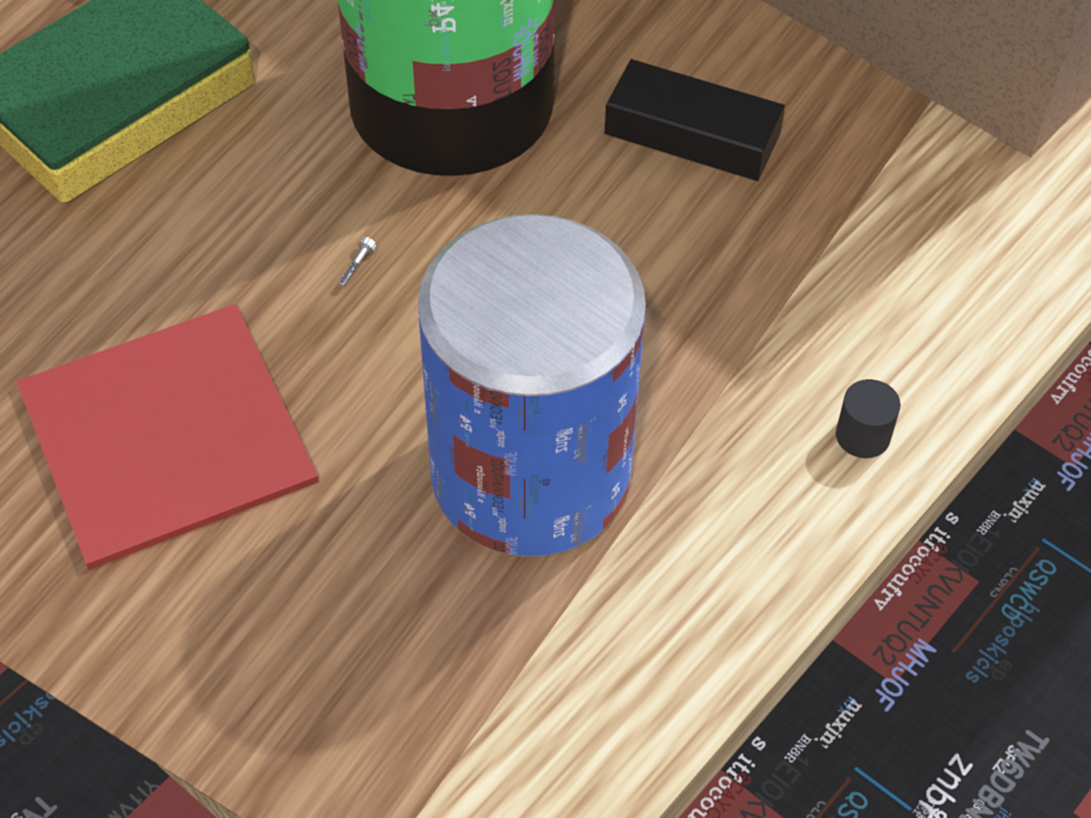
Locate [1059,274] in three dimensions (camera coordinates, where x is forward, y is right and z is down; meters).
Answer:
(0.751, 0.208, -0.054)

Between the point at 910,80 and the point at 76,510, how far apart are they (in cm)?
39.6

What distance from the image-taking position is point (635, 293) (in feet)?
1.982

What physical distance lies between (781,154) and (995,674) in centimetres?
72.4

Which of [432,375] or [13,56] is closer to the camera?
[432,375]

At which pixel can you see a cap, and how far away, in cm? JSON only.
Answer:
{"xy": [867, 418], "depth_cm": 68.3}

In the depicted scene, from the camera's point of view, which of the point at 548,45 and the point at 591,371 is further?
the point at 548,45

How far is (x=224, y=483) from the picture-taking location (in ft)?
2.247

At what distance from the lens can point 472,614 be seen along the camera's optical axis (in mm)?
660

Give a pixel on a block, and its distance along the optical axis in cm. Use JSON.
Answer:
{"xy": [694, 119], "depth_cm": 77.0}

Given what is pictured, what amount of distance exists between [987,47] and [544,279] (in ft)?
0.860

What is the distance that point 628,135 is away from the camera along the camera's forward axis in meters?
0.785

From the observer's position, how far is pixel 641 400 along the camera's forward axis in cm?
71.3

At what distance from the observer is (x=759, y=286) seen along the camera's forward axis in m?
0.745

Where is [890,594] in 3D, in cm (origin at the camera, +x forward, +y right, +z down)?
(143.4, 26.6, 14.3)

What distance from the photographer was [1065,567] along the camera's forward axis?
145.0 centimetres

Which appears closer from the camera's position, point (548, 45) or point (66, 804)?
point (548, 45)

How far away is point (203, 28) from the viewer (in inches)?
30.99

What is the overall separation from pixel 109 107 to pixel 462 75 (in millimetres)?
149
